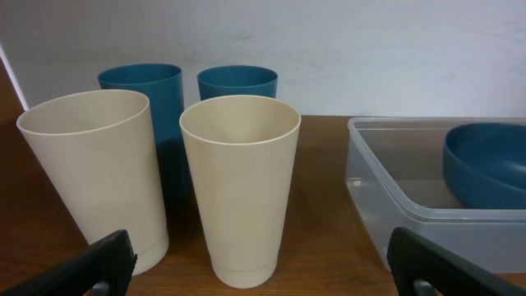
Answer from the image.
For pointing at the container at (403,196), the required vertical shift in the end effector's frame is down.
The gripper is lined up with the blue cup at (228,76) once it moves 43 millimeters to the left and 7 millimeters up.
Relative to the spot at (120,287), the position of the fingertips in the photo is higher.
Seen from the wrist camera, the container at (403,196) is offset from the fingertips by 126 millimeters to the right.
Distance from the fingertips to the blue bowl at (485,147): 419 millimeters.
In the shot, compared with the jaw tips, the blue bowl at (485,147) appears higher.
